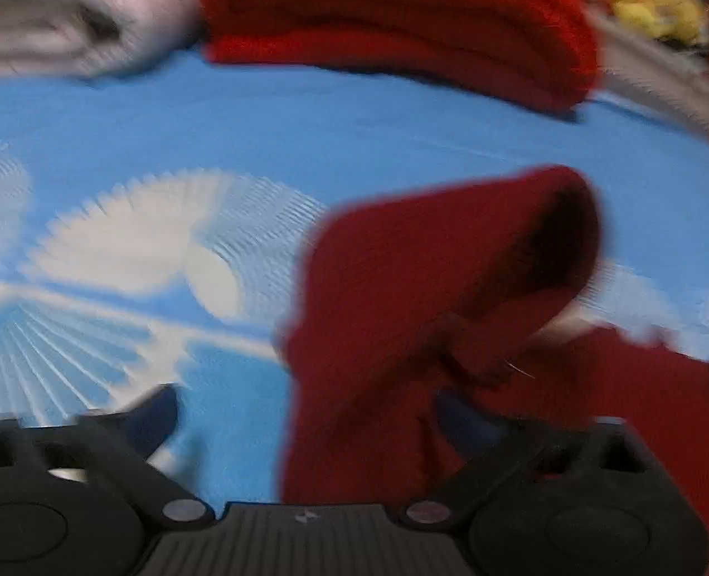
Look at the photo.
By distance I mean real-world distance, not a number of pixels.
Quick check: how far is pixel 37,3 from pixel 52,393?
The distance is about 65.5 cm.
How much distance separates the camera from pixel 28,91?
Depth: 44.9 cm.
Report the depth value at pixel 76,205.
Approximately 31.0 cm.
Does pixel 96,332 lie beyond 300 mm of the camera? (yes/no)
no
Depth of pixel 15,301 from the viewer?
I'd estimate 23.7 cm.
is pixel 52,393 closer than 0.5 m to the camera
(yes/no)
yes
